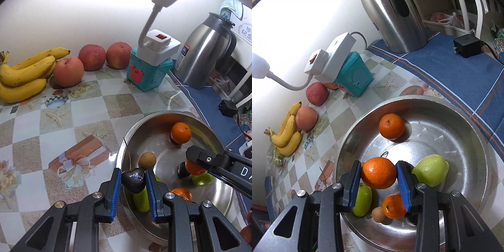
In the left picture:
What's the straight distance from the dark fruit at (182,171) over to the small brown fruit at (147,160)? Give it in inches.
approx. 2.6 inches
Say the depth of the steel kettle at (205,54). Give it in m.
approx. 0.268 metres
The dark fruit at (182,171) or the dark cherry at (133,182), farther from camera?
the dark fruit
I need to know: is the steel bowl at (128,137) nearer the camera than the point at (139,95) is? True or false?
true
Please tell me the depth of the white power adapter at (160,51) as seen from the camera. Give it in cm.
approx. 18.9 centimetres
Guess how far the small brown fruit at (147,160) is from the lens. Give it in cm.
approx. 17.7 centimetres
